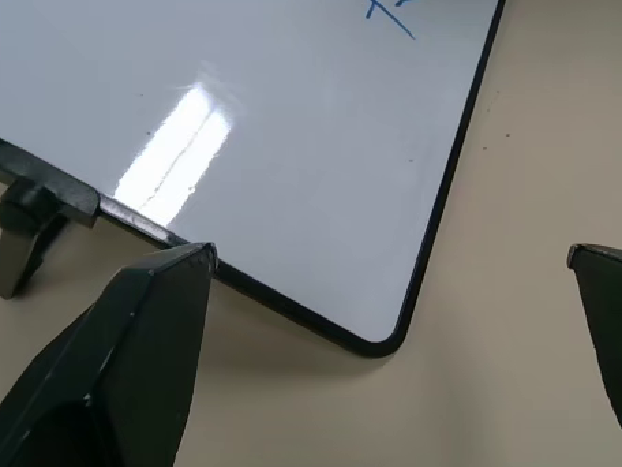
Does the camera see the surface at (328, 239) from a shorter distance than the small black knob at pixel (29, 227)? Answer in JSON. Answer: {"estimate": false}
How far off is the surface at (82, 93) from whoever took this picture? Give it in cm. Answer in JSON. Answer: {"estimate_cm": 16.3}
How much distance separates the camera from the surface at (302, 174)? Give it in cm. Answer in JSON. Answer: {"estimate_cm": 18.2}
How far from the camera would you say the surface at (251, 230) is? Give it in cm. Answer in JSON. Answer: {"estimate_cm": 16.8}
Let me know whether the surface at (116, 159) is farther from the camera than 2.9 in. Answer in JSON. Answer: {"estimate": true}
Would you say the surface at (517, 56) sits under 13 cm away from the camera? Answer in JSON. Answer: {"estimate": false}
